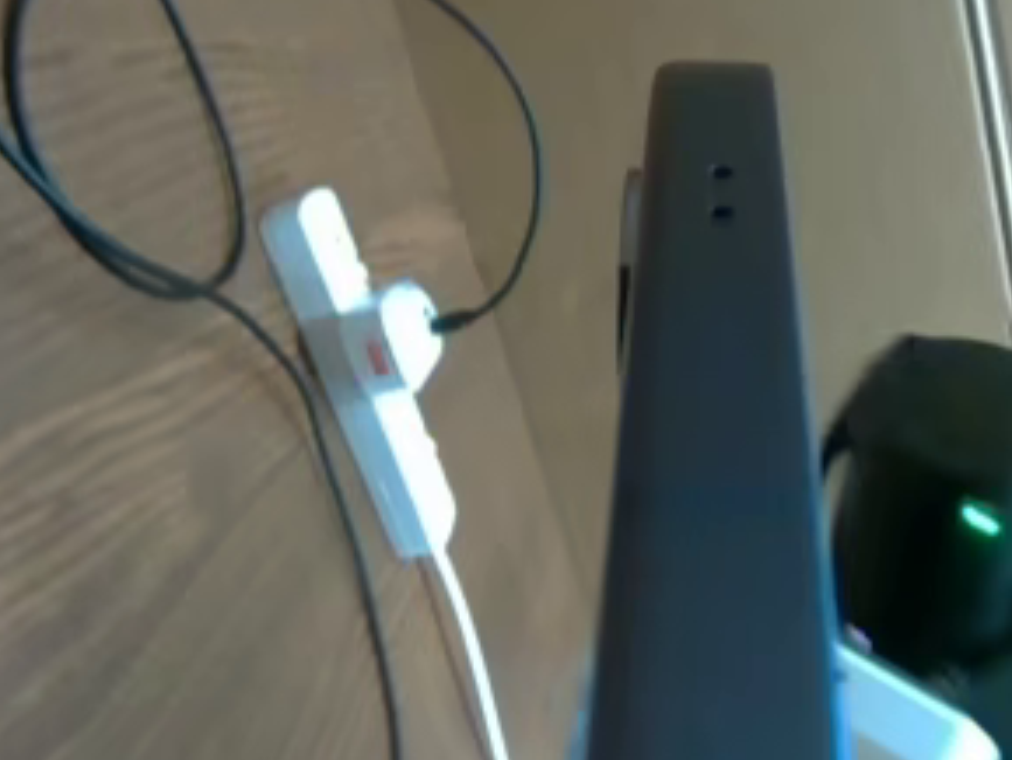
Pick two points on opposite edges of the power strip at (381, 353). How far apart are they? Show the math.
Physical size: about 20.2 cm
Endpoints: (309, 191), (454, 517)
Apparent size = sqrt((454 - 309)^2 + (517 - 191)^2) = 357 px
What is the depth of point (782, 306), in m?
0.100
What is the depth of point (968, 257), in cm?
94.8
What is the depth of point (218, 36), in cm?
57.9
